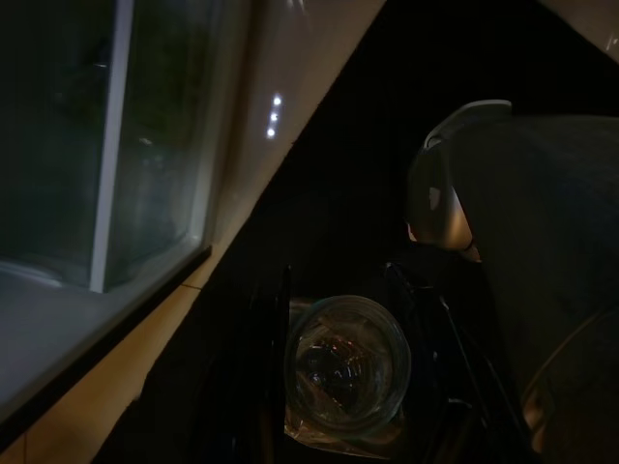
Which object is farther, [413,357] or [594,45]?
[594,45]

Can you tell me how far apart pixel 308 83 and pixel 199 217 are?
264 mm

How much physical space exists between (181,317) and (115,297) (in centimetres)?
30.7

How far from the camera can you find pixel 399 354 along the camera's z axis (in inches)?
3.39

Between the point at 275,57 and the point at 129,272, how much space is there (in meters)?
0.37

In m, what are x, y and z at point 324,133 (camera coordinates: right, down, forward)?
(0.022, -0.151, 0.591)

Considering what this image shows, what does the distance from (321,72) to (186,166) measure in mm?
241

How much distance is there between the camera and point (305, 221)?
2.030 feet

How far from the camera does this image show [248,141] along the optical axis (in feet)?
1.97

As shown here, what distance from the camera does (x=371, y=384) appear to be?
0.09 m

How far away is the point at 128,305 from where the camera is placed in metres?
0.37

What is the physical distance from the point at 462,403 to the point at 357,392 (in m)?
0.03

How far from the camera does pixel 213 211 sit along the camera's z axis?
62.3cm

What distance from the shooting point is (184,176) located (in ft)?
1.84

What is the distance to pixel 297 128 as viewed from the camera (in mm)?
592

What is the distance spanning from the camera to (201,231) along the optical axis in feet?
2.02

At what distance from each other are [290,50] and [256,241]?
0.29 m

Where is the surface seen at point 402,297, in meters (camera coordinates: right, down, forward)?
(0.021, 0.014, 0.089)

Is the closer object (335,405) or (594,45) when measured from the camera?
(335,405)

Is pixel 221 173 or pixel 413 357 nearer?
pixel 413 357

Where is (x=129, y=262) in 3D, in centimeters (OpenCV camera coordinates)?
(-19.9, 3.2, 42.6)
